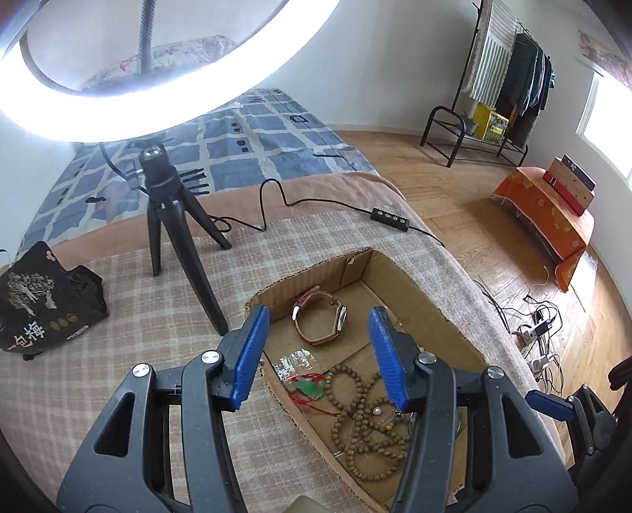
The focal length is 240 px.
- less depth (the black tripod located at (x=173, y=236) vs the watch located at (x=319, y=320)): The black tripod.
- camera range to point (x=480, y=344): 26 cm.
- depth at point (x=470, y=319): 29 cm.
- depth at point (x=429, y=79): 142 cm.
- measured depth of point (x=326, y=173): 52 cm.
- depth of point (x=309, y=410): 20 cm.
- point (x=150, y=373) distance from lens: 6 cm.
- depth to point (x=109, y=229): 32 cm.
